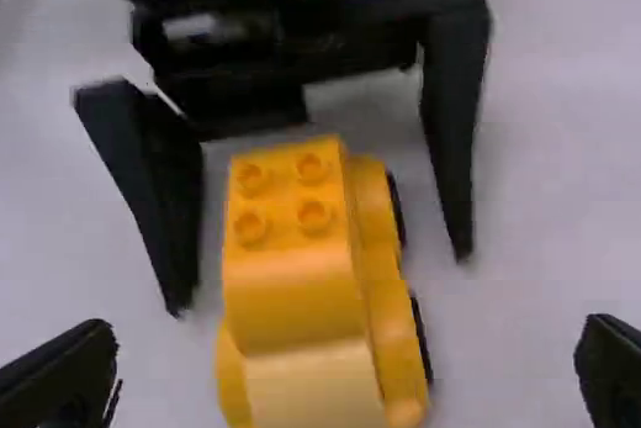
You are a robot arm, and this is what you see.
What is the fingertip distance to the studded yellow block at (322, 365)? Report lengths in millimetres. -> 28 millimetres, roughly.
